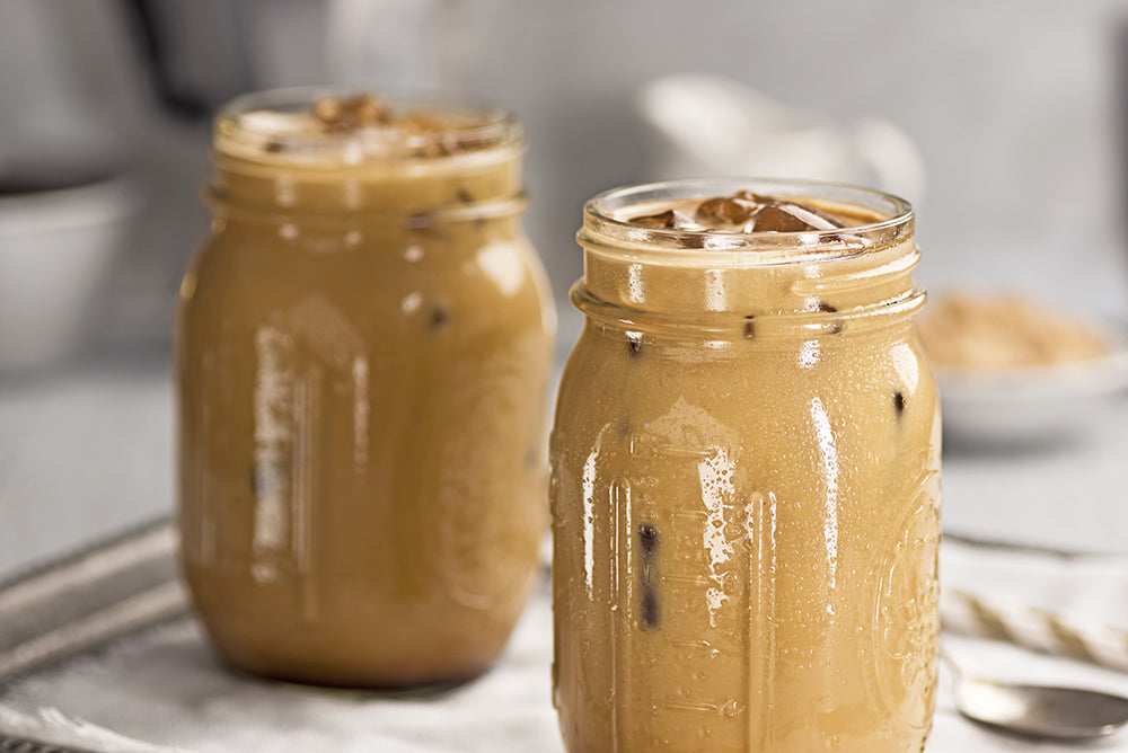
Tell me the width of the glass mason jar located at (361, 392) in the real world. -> 8.3cm
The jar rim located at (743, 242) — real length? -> 6.5cm
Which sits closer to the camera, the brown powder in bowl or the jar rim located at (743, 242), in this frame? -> The jar rim
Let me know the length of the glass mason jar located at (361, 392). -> 13.4cm
